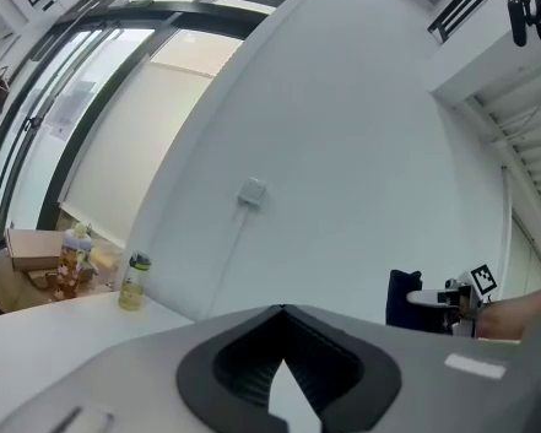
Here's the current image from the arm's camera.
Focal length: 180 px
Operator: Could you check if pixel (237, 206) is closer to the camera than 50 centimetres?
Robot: no
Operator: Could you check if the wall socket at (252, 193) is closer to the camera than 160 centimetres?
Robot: yes
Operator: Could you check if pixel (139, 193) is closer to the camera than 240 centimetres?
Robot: yes
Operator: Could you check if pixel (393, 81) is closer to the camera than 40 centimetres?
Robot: no
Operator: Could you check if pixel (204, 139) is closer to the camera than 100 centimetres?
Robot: yes
